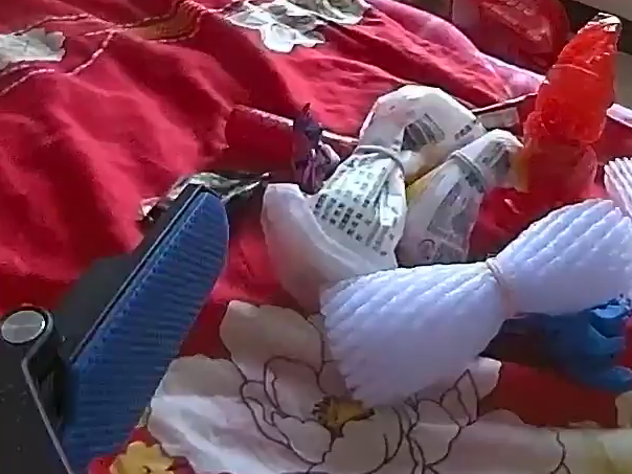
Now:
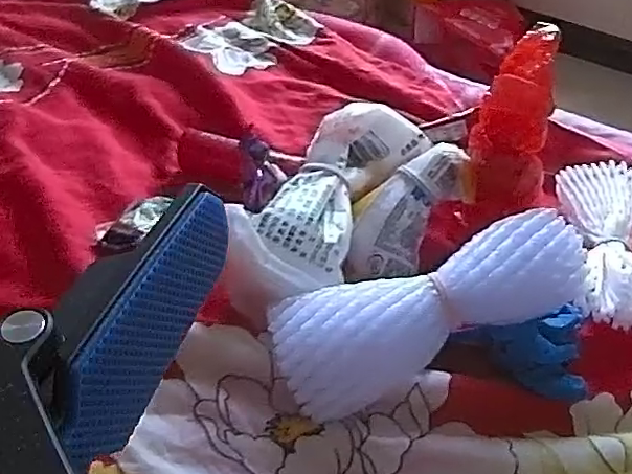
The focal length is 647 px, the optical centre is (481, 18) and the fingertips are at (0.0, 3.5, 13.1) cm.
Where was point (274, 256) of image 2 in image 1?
[330, 239]
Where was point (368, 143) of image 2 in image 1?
[424, 127]
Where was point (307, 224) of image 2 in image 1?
[363, 206]
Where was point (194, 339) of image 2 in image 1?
[239, 319]
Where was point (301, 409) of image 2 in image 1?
[352, 393]
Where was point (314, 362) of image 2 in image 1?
[368, 347]
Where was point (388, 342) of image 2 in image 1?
[444, 329]
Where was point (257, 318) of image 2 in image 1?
[309, 300]
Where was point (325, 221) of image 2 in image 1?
[381, 204]
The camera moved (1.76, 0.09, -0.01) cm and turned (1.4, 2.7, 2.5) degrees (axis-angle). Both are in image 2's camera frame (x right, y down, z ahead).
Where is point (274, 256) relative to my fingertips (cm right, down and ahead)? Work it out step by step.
Match in image 1: (330, 239)
Lens distortion: too large to triangulate
Depth ≈ 27.3 cm
Right of the camera ≈ -9.5 cm
Down from the camera ≈ 11.0 cm
From the fingertips = (right, down, depth) - fingertips = (-9.5, 11.0, 27.3) - (0.0, 3.5, 13.1) = (-9.5, 7.5, 14.2) cm
Between the fingers? no
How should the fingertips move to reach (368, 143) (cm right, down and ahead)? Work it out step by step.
Match in image 1: (424, 127)
Lens distortion: small
Corrected for the turn = (424, 127) rotated by (-1.4, -2.7, -2.5) degrees = (398, 147)
Parallax in x = 398 - 368 = 30 px
Pixels from centre = 398 - 481 = -83 px
Depth = (focal length · move right - pixels from centre · move ahead) / parallax = (647 · 1.76 - (-83) · (-0.01)) / 30 = (1138.72 - 0.83) / 30 = 1137.89 / 30 = 37.9 cm
Right of the camera ≈ -6.8 cm
Down from the camera ≈ 7.5 cm
From the fingertips = (right, down, depth) - fingertips = (-6.8, 7.5, 37.9) - (0.0, 3.5, 13.1) = (-6.8, 4.0, 24.8) cm
Between the fingers? no
